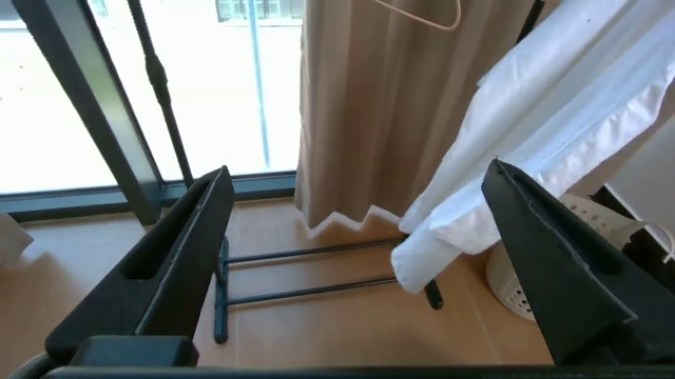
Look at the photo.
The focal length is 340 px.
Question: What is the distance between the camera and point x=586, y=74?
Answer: 47.4 cm

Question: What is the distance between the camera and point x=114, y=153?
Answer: 105.0 cm

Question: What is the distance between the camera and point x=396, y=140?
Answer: 115.8 cm

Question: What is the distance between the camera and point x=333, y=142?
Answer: 109.2 cm

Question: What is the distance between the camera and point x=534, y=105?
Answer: 53.5 cm

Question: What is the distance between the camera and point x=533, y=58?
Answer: 49.2 cm

